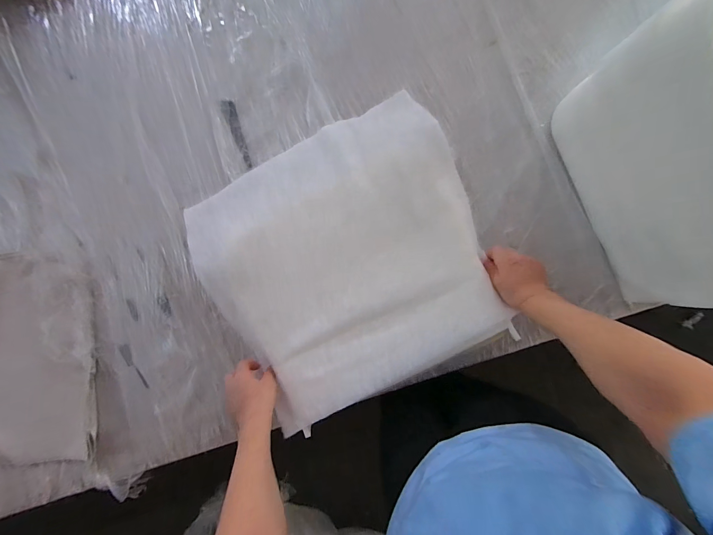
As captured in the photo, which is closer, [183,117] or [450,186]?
[450,186]

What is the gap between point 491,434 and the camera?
47.3 centimetres

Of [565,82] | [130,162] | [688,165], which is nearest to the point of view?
[688,165]

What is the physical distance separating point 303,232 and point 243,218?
124 millimetres

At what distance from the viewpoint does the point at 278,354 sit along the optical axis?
59.4cm

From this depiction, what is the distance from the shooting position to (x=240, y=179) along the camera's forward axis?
65.6cm

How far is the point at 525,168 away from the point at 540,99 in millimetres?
137

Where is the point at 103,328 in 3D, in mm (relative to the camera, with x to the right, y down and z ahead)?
(-573, 138, 690)

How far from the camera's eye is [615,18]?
0.599 metres

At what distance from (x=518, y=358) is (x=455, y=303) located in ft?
0.698

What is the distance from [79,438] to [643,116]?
1.208 m

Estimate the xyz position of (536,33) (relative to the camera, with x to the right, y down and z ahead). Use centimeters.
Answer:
(36.9, -47.8, 62.5)

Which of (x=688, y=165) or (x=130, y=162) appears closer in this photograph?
(x=688, y=165)

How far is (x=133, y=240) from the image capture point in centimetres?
68.0

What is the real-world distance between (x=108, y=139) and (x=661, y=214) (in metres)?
1.043

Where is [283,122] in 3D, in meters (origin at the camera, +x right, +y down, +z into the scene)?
(-0.158, -0.313, 0.661)

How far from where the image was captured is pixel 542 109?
0.613 m

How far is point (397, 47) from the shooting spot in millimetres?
641

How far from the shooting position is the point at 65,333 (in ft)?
2.254

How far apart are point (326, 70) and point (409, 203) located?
0.358 meters

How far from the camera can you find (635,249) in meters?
0.531

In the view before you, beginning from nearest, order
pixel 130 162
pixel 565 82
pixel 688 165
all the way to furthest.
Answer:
1. pixel 688 165
2. pixel 565 82
3. pixel 130 162

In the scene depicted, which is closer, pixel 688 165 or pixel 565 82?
pixel 688 165
